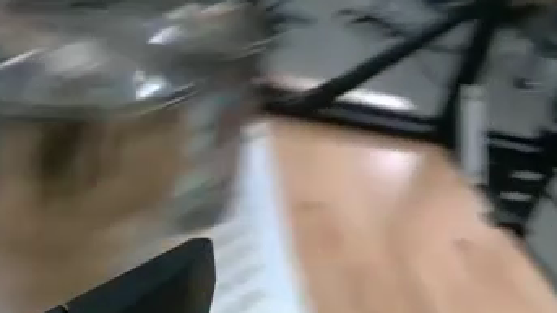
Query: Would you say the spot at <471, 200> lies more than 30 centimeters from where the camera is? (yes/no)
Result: Yes
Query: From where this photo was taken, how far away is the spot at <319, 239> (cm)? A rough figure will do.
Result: 51
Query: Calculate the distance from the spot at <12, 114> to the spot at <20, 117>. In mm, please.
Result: 2
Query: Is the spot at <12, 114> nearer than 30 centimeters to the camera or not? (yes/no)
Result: Yes
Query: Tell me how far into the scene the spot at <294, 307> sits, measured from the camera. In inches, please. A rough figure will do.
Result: 9
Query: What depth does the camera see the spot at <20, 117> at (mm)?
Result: 144
